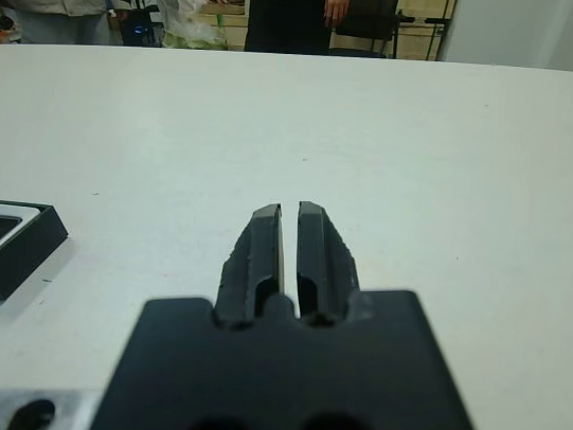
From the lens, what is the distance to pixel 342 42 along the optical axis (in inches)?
81.27

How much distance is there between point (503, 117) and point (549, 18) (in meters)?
2.054

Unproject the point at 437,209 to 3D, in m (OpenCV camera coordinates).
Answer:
(0.097, -0.004, 0.201)

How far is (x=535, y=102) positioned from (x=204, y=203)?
0.423 m

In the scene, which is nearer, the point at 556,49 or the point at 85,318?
the point at 85,318

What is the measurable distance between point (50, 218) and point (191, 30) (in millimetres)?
2239

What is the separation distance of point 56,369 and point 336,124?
28.7 centimetres

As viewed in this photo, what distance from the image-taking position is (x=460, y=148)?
274mm

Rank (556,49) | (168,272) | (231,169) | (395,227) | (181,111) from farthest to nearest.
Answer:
(556,49), (181,111), (231,169), (395,227), (168,272)

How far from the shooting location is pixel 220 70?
1.612 feet

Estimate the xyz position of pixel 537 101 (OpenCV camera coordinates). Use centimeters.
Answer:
(31.2, -14.2, 38.9)

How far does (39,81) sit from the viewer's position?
44.5 cm

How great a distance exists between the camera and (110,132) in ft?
0.980

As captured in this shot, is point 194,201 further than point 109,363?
Yes

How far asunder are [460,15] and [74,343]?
245.1 centimetres

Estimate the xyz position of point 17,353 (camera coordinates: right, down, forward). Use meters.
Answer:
(-0.106, 0.055, 0.121)

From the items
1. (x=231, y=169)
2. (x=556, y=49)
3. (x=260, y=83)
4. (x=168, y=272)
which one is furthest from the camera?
(x=556, y=49)

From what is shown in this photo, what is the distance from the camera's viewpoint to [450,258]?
16.5 cm

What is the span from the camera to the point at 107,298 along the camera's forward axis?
0.471 feet

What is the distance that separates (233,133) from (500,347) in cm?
25.6

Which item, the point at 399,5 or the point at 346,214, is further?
the point at 399,5

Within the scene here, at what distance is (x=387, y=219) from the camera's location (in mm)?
192

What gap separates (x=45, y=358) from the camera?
0.392 ft
